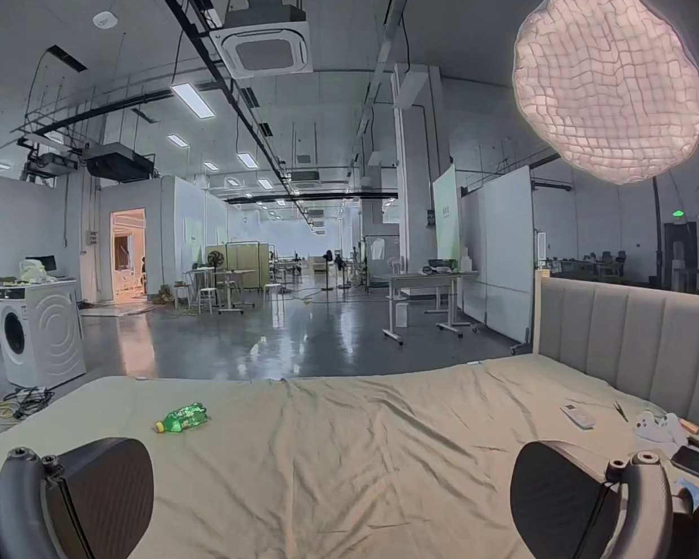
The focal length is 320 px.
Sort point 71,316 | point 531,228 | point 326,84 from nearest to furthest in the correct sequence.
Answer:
point 71,316 → point 531,228 → point 326,84

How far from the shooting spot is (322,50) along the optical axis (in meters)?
5.331

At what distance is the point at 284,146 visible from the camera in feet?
25.756

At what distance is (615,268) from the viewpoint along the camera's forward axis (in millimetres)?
6669

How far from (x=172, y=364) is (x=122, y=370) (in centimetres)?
52.8

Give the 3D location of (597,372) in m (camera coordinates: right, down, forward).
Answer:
(0.916, 0.333, 0.923)

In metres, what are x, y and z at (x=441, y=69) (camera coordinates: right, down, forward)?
(2.097, -4.672, 6.013)

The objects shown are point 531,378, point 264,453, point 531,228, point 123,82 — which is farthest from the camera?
point 123,82

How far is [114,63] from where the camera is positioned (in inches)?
160.89

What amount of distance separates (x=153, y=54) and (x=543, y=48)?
624.5cm

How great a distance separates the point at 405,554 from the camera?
15.12 inches

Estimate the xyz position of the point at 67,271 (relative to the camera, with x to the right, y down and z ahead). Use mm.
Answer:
(-6358, -217, 5399)

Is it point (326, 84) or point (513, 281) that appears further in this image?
point (326, 84)

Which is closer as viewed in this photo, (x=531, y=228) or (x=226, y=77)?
(x=531, y=228)

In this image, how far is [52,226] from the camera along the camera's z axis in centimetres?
520.5

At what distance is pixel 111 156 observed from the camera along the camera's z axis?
5.136 m

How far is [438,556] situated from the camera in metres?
0.373

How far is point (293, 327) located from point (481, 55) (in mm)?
6459

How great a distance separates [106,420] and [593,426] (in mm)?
1434

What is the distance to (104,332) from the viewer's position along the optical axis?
3908mm

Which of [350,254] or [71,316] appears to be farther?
[350,254]

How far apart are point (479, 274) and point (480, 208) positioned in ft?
2.762

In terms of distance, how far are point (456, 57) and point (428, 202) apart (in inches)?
129.07
